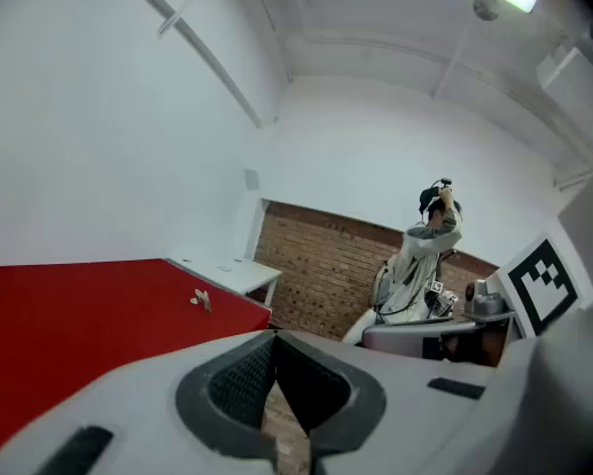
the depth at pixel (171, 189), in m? approximately 0.913m
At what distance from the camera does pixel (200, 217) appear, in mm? approximately 1229mm
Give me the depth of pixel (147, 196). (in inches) approximately 29.9in
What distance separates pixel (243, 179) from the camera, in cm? approximately 168.5cm
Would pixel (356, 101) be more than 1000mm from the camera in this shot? yes
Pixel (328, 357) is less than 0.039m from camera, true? no
